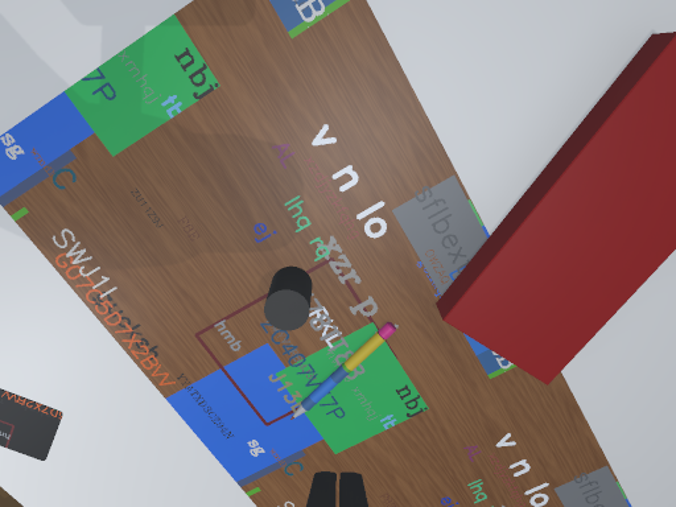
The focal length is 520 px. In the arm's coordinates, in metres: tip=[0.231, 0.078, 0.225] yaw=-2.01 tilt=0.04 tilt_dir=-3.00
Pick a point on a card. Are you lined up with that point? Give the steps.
Card: pixel (27, 425)
Going straight down, the gripper lands at: (336, 197)
Error right in the image ≈ -0.244 m
Error up in the image ≈ -0.192 m
Image right, in the arm's axes = (cos(yaw), sin(yaw)) = (cos(-2.01), sin(-2.01)) = (-0.425, -0.905)
Image up, in the arm's axes = (-sin(yaw), cos(yaw)) = (0.905, -0.425)
Move = error right * image right + error up * image up = -0.244 * (-0.425, -0.905) + (-0.192) * (0.905, -0.425) = (-0.070, 0.302) m
New position = tip + move = (0.231, 0.078) + (-0.070, 0.302) = (0.161, 0.380) m
Length of the move = sqrt((-0.070)^2 + 0.302^2) = 0.310 m
Lined up (within 0.02 m)? 0.310 >= 0.02, so no
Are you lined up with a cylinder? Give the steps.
Cylinder: pixel (288, 299)
Going straight down, the gripper lands at: (336, 197)
Error right in the image ≈ -0.030 m
Error up in the image ≈ -0.057 m
Image right, in the arm's axes = (cos(yaw), sin(yaw)) = (cos(-2.01), sin(-2.01)) = (-0.425, -0.905)
Image up, in the arm's axes = (-sin(yaw), cos(yaw)) = (0.905, -0.425)
Move = error right * image right + error up * image up = -0.030 * (-0.425, -0.905) + (-0.057) * (0.905, -0.425) = (-0.039, 0.051) m
New position = tip + move = (0.231, 0.078) + (-0.039, 0.051) = (0.192, 0.129) m
Length of the move = sqrt((-0.039)^2 + 0.051^2) = 0.064 m
Lined up (within 0.02 m)? 0.064 >= 0.02, so no
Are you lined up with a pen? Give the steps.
Pen: pixel (346, 369)
Going straight down, the gripper lands at: (336, 197)
Error right in the image ≈ 0.010 m
Error up in the image ≈ -0.129 m
Image right, in the arm's axes = (cos(yaw), sin(yaw)) = (cos(-2.01), sin(-2.01)) = (-0.425, -0.905)
Image up, in the arm's axes = (-sin(yaw), cos(yaw)) = (0.905, -0.425)
Move = error right * image right + error up * image up = 0.010 * (-0.425, -0.905) + (-0.129) * (0.905, -0.425) = (-0.121, 0.046) m
New position = tip + move = (0.231, 0.078) + (-0.121, 0.046) = (0.110, 0.124) m
Length of the move = sqrt((-0.121)^2 + 0.046^2) = 0.129 m
Lined up (within 0.02 m)? 0.129 >= 0.02, so no
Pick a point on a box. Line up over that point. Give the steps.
Box: pixel (580, 227)
Going straight down, the gripper lands at: (336, 197)
Error right in the image ≈ 0.155 m
Error up in the image ≈ -0.010 m
Image right, in the arm's axes = (cos(yaw), sin(yaw)) = (cos(-2.01), sin(-2.01)) = (-0.425, -0.905)
Image up, in the arm's axes = (-sin(yaw), cos(yaw)) = (0.905, -0.425)
Move = error right * image right + error up * image up = 0.155 * (-0.425, -0.905) + (-0.010) * (0.905, -0.425) = (-0.075, -0.136) m
New position = tip + move = (0.231, 0.078) + (-0.075, -0.136) = (0.156, -0.058) m
Length of the move = sqrt((-0.075)^2 + (-0.136)^2) = 0.155 m
Lined up to begin with (within 0.02 m)? 0.155 >= 0.02, so no
